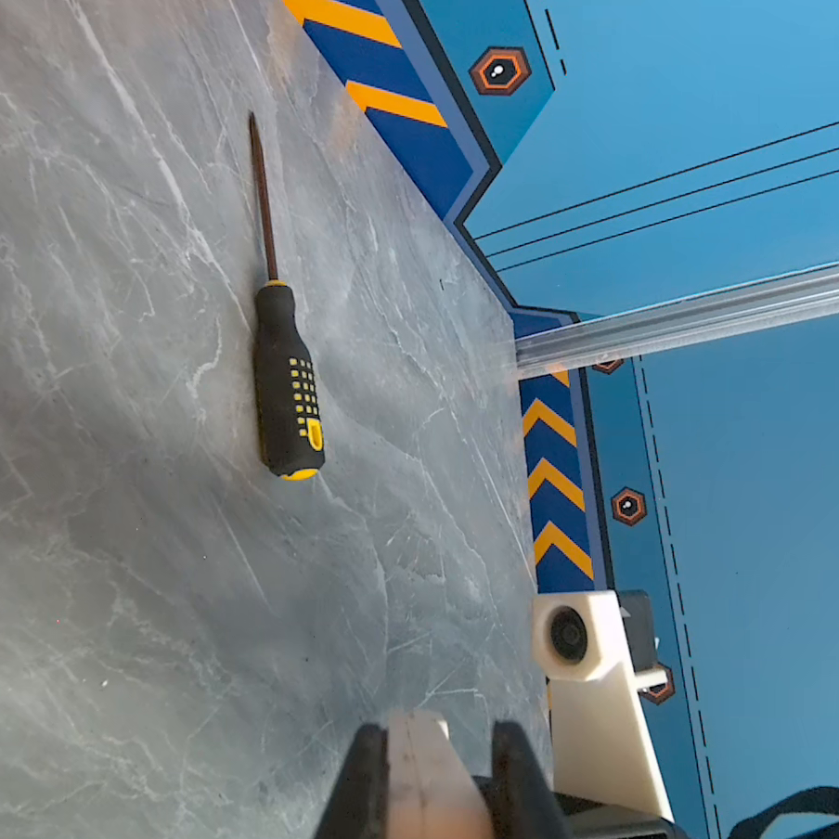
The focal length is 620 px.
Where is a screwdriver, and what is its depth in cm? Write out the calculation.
Location: (292, 443)
Endpoints: (260, 138), (296, 480)
Apparent size = sqrt((296 - 260)**2 + (480 - 138)**2) = 344 px
Real size ~ 18.0 cm
Distance = focal length * real size / apparent size = 620 * 18.0 / 344 = 32.4 cm
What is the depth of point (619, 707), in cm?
23.6
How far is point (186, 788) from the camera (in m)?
0.235
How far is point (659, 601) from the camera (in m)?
0.768
